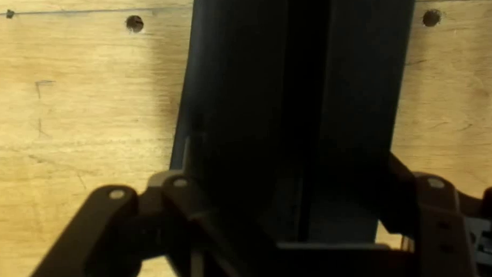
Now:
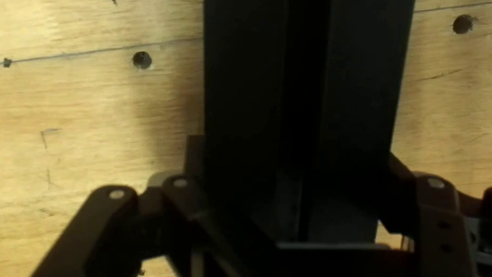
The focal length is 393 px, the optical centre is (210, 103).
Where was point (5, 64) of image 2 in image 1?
[8, 15]
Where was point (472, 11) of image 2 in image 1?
[441, 6]
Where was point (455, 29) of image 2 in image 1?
[424, 22]
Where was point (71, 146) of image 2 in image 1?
[62, 98]
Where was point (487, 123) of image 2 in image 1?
[448, 113]
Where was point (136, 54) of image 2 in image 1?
[130, 17]
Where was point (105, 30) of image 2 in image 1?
out of view
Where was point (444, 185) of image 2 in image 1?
on the gripper
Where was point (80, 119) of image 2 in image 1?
[73, 74]
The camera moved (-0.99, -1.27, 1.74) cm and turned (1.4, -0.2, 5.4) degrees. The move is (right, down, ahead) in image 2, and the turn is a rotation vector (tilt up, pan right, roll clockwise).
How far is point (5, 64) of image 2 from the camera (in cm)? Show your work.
Match in image 1: (8, 15)
Lens distortion: small
Corrected for the turn = (8, 15) rotated by (-1.4, 0.2, -5.4) degrees = (4, 44)
Parallax in y = 44 - 64 = -20 px
Pixels from centre = 44 - 103 = -59 px
Depth = (focal length * move down - pixels from centre * move ahead) / parallax = (393 * (-1.27) - (-59) * 1.74) / (-20) = (-499.11 - (-102.66)) / (-20) = -396.45 / (-20) = 19.8 cm
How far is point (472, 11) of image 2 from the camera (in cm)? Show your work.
Match in image 1: (441, 6)
Lens distortion: small
Corrected for the turn = (441, 6) rotated by (-1.4, 0.2, -5.4) degrees = (432, -5)
Parallax in x = 432 - 472 = -40 px
Pixels from centre = 432 - 210 = 222 px
Depth = (focal length * move right - pixels from centre * move ahead) / parallax = (393 * (-0.99) - 222 * 1.74) / (-40) = (-389.07 - 386.28) / (-40) = -775.35 / (-40) = 19.4 cm
